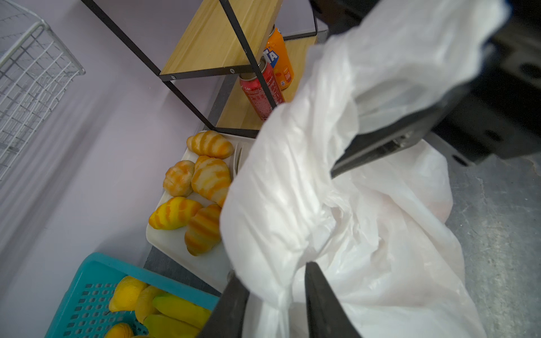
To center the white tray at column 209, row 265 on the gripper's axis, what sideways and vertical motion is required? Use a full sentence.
To center the white tray at column 209, row 265 on the tool axis, the gripper moves 114 mm to the left and 219 mm down.
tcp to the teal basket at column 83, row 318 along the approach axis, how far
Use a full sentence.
The fingertips would come level with the teal basket after a forward move of 121 mm.
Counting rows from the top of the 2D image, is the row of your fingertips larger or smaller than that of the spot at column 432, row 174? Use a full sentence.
The row number is larger for the fingertips.
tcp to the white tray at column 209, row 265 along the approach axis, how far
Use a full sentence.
The fingertips would come level with the white tray after a forward move of 173 mm.
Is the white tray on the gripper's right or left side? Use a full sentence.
The white tray is positioned to the gripper's left.
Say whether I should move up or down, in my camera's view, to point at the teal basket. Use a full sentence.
In the gripper's camera frame, the direction toward the teal basket is down.
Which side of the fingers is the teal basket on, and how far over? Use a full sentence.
The lateral offset of the teal basket from the gripper fingertips is 319 mm to the left.
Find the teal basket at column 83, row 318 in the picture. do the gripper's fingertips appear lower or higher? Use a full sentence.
The gripper's fingertips are higher in the picture.
